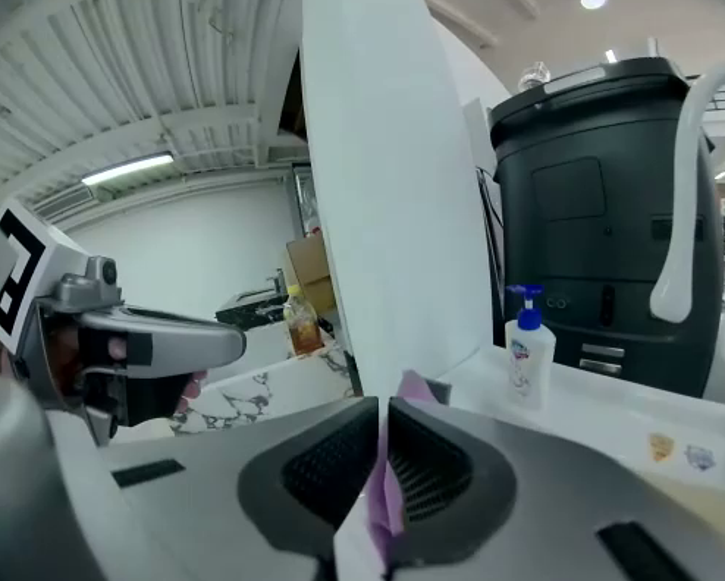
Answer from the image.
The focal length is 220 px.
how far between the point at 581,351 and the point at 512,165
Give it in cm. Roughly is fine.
48 cm
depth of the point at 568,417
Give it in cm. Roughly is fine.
19 cm
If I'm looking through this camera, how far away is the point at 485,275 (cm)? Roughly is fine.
39 cm
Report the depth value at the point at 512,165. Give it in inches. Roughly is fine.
17 in
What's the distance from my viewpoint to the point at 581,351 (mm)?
352 mm
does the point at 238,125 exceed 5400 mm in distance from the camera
no
